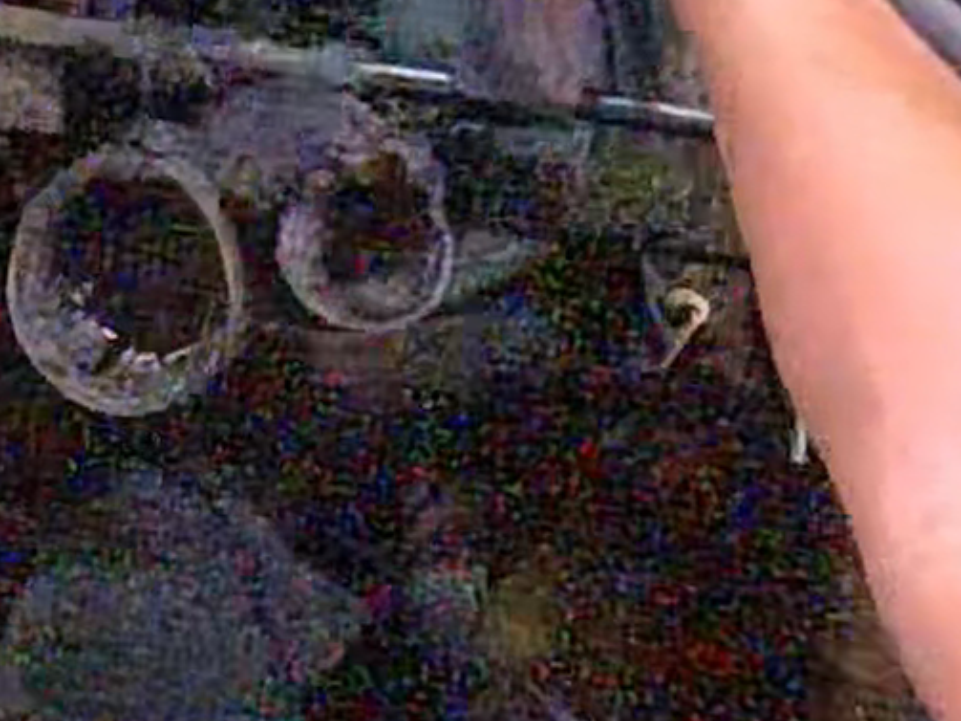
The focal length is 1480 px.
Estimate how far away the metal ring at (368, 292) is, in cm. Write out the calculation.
Opposite edges: (393, 136), (392, 330)
Physical size ≈ 9.7 cm
Apparent size = √((393 - 392)² + (330 - 136)²) = 194 px
Depth = focal length · physical size / apparent size = 1480 · 9.7 / 194 = 74.0 cm
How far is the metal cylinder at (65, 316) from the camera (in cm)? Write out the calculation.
Opposite edges: (127, 148), (127, 416)
Physical size ≈ 13.3 cm
Apparent size = 416 - 148 = 268 px
Depth = focal length · physical size / apparent size = 1480 · 13.3 / 268 = 73.4 cm
